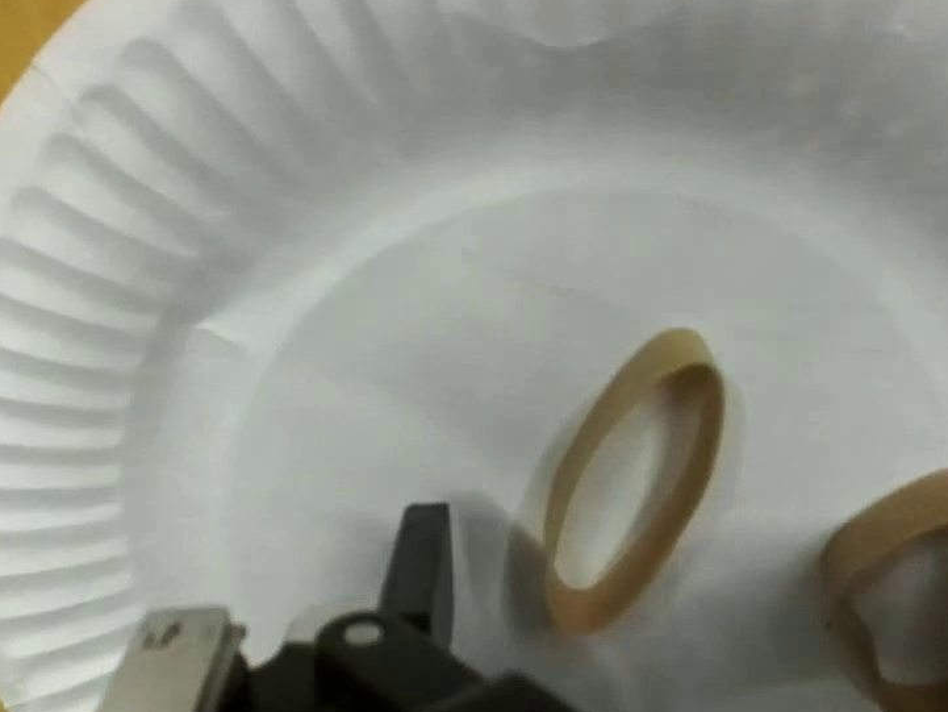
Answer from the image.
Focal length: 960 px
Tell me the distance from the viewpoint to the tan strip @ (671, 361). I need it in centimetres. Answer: 16.2 cm
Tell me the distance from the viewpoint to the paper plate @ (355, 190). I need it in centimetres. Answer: 15.0 cm
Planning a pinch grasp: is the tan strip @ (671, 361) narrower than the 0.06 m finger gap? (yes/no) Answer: yes
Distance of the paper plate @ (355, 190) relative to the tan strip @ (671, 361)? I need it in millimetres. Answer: 58 mm
